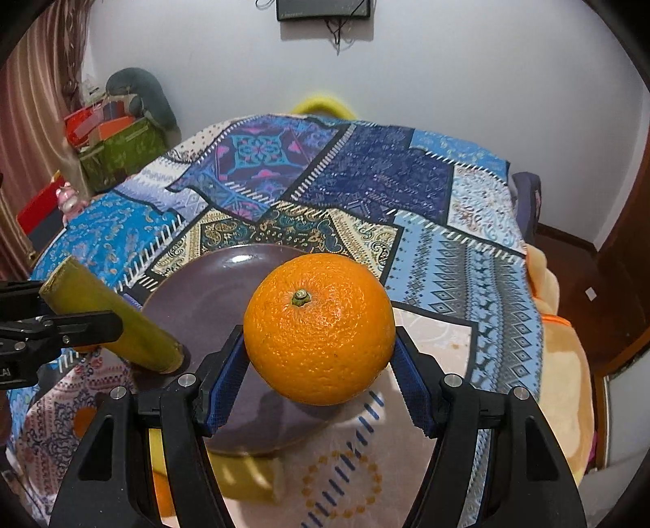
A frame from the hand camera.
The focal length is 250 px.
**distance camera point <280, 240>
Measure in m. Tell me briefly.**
The z-distance from the camera to point <280, 240> is 0.273 m.

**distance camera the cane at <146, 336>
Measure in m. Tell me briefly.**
The z-distance from the camera to the cane at <146, 336> is 0.129 m.

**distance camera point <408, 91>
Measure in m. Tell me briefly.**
The z-distance from the camera to point <408, 91> is 0.854 m.

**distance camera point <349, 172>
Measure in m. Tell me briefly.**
The z-distance from the camera to point <349, 172> is 0.349 m.

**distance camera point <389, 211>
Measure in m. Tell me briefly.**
The z-distance from the camera to point <389, 211> is 0.292 m.

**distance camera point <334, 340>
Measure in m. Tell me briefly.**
The z-distance from the camera to point <334, 340> is 0.084 m.

